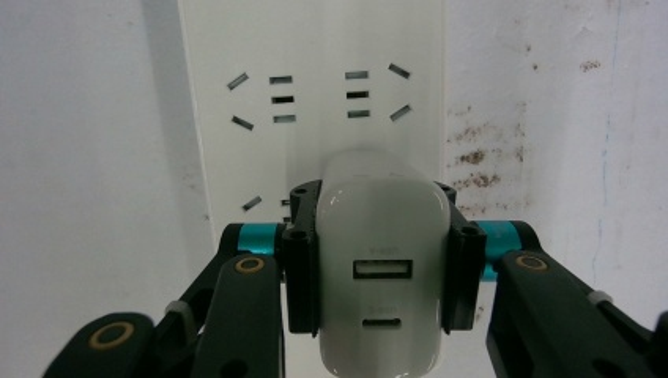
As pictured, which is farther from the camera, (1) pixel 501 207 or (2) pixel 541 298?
(1) pixel 501 207

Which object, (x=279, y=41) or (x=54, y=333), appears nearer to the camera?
(x=279, y=41)

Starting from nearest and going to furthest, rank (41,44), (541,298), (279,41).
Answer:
(541,298)
(279,41)
(41,44)

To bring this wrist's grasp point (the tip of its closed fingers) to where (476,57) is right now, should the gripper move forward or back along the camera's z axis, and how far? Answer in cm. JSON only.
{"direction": "forward", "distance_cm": 2.8}

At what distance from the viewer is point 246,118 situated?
0.115 metres

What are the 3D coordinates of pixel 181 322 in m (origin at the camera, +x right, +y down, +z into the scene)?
(-0.029, 0.025, 0.064)

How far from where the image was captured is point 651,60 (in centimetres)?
14.2

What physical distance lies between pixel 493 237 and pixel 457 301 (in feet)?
0.060

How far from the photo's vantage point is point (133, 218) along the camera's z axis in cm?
15.0

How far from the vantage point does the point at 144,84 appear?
138 millimetres

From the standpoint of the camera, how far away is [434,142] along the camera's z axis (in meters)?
0.118

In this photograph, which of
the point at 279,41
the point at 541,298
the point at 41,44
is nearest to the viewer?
the point at 541,298

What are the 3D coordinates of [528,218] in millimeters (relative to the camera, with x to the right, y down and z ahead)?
(89, 14, 155)

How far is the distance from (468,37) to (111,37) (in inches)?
5.62

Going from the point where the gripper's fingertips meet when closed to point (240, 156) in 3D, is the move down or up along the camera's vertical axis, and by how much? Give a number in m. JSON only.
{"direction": "up", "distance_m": 0.017}

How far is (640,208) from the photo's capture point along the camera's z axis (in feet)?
0.513

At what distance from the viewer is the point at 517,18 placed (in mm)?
137

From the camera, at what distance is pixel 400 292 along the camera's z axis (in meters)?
0.080

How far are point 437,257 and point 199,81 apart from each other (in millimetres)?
91

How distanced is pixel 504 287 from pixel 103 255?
163 mm

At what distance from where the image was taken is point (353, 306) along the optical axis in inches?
3.19

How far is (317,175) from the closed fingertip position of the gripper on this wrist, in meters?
0.020

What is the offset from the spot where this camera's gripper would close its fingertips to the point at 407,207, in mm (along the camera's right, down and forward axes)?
(7, -2, -37)

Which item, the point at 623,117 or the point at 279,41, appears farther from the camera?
the point at 623,117

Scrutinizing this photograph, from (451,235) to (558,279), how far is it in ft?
0.073

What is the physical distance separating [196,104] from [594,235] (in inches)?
7.10

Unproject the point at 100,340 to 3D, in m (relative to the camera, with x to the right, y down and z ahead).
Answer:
(-0.036, 0.024, 0.053)
